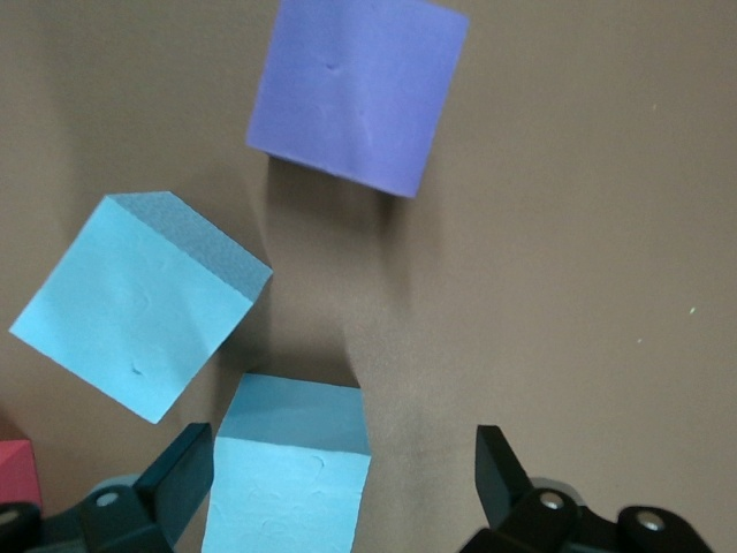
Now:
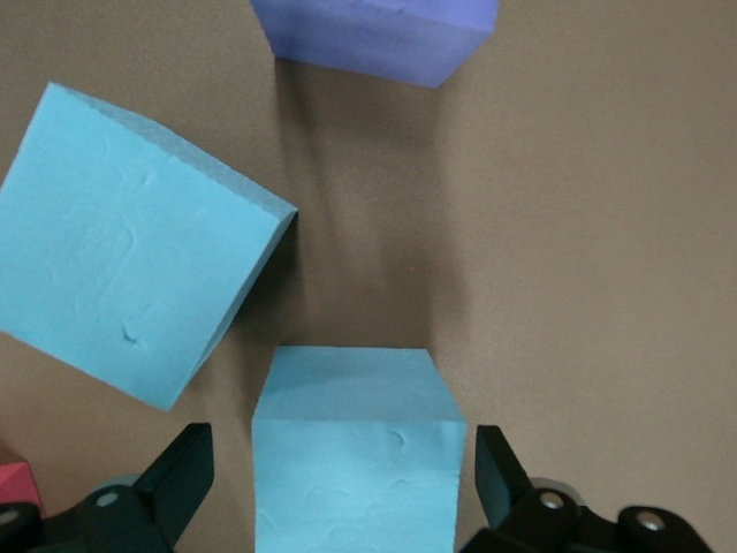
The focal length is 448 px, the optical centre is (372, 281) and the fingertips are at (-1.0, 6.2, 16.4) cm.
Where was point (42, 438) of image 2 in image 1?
[44, 423]
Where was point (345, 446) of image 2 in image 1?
[280, 463]
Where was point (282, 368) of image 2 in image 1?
[245, 394]
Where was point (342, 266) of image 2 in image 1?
[302, 317]
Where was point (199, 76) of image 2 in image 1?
[209, 163]
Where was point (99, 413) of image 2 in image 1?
[96, 408]
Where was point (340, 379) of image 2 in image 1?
[286, 409]
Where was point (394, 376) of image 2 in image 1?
[329, 410]
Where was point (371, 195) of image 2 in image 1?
[331, 267]
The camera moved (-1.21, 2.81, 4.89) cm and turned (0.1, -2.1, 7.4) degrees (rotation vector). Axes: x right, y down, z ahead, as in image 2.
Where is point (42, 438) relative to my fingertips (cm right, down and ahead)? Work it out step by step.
Same point in image 1: (44, 423)
Lens distortion: small
Corrected for the turn = (44, 423) rotated by (-0.1, 2.1, -7.4) degrees = (89, 459)
Parallax in x = 89 - 42 = 47 px
Pixels from centre = 89 - 372 = -283 px
Depth = (focal length × move right - pixels from centre × move ahead) / parallax = (448 × (-1.21) - (-283) × 4.89) / 47 = (-542.08 - (-1383.87)) / 47 = 841.79 / 47 = 17.9 cm
Right of the camera ≈ -13.4 cm
Down from the camera ≈ 6.3 cm
Offset = (right, down, depth) - fingertips = (-13.4, 6.3, 17.9) - (-1.0, 6.2, 16.4) = (-12.4, 0.1, 1.5) cm
Between the fingers? no
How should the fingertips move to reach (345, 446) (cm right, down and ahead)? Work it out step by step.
Same point in image 1: (280, 463)
Lens distortion: small
Corrected for the turn = (280, 463) rotated by (-0.1, 2.1, -7.4) degrees = (321, 472)
Parallax in y = 472 - 446 = 26 px
Pixels from centre = 472 - 281 = 191 px
Depth = (focal length × move down - pixels from centre × move ahead) / parallax = (448 × 2.81 - 191 × 4.89) / 26 = (1258.88 - 933.99) / 26 = 324.89 / 26 = 12.5 cm
Right of the camera = (x - centre x) × depth / focal length = (345 - 372) × 12.5 / 448 = -0.8 cm
Down from the camera = (y - centre y) × depth / focal length = (446 - 281) × 12.5 / 448 = 4.6 cm
Offset = (right, down, depth) - fingertips = (-0.8, 4.6, 12.5) - (-1.0, 6.2, 16.4) = (0.2, -1.6, -3.9) cm
Between the fingers? no
